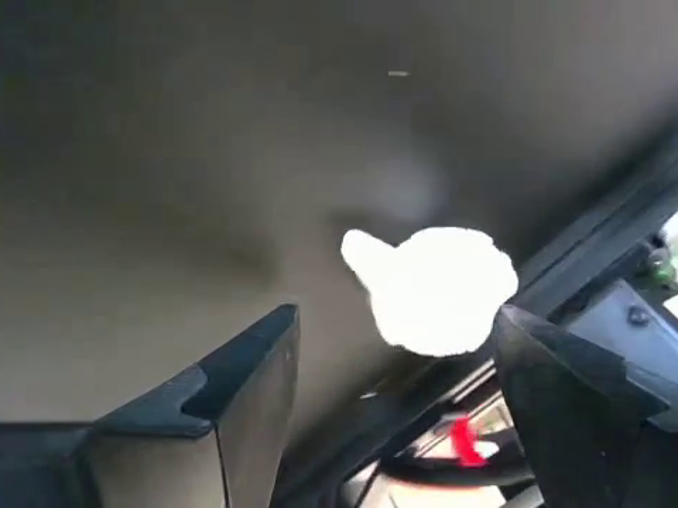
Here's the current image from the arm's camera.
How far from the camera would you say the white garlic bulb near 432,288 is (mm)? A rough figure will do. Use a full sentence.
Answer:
Relative to the camera, the white garlic bulb near 432,288 sits at a depth of 125 millimeters.
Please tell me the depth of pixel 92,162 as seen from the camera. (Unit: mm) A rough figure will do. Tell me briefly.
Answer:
The image puts pixel 92,162 at a depth of 73 millimeters.
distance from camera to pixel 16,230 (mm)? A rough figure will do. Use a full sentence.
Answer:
The distance from the camera to pixel 16,230 comes out to 76 millimeters.
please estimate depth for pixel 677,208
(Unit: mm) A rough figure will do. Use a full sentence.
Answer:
The distance from the camera to pixel 677,208 comes out to 140 millimeters.
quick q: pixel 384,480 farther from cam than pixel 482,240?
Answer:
yep
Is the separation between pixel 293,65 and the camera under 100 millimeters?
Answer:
yep
